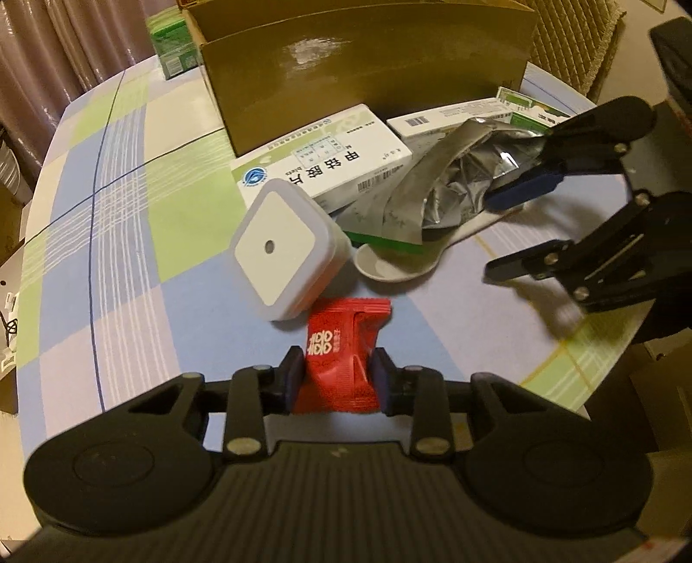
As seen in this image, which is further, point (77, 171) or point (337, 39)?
point (77, 171)

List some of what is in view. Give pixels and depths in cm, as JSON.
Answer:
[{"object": "white spoon", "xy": [389, 263], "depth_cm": 19.1}, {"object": "open cardboard box", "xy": [367, 87], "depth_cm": 22.6}, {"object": "red candy packet", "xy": [346, 328], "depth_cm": 15.1}]

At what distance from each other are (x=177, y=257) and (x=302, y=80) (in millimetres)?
159

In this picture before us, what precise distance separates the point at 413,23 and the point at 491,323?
0.227m

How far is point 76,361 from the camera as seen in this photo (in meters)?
0.174

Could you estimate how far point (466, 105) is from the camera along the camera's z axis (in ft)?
0.791

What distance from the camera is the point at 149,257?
8.61 inches

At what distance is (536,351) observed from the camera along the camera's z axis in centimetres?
16.7

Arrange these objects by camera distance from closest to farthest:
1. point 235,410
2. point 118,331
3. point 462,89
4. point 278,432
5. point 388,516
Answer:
point 388,516 → point 235,410 → point 278,432 → point 118,331 → point 462,89

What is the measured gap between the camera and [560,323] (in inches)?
6.81

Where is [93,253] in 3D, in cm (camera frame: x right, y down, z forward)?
(-22.0, -2.0, 22.4)

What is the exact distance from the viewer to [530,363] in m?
0.164

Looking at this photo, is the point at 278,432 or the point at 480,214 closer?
the point at 278,432

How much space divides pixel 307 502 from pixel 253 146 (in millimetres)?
238

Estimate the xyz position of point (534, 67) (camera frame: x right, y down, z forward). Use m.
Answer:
(0.322, -0.343, 0.370)

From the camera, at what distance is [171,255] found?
21.8 centimetres

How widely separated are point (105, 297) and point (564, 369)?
0.329 metres

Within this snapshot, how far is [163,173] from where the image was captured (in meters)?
0.267
